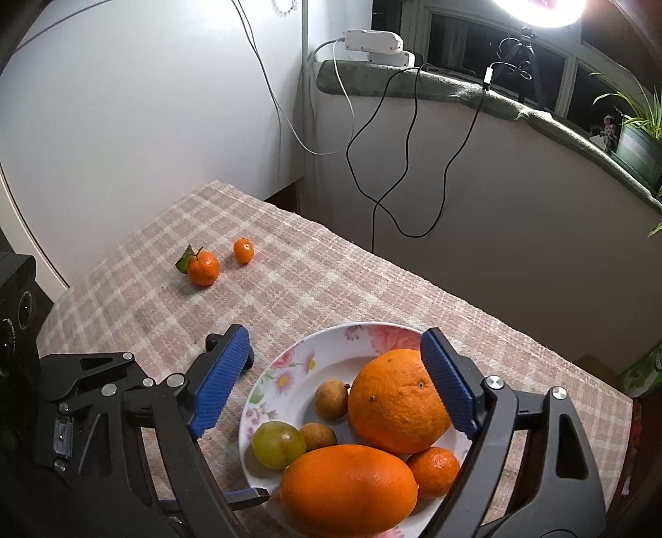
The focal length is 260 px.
Input: What's the camera's distance to pixel 305,103? Answer in centimetres. Tell me briefly.
Output: Around 52.6 cm.
Input: depth check: pixel 505,97 vs pixel 226,375, which is farther
Tell me briefly.
Output: Pixel 505,97 is farther.
Input: Depth reading at pixel 241,449? Answer in centimetres. Tell me briefly.
Output: Roughly 12.6 cm.
Input: What's the distance to pixel 464,359 from the camera position? Answer in centimetres. Tell me briefly.
Output: About 8.5 cm.
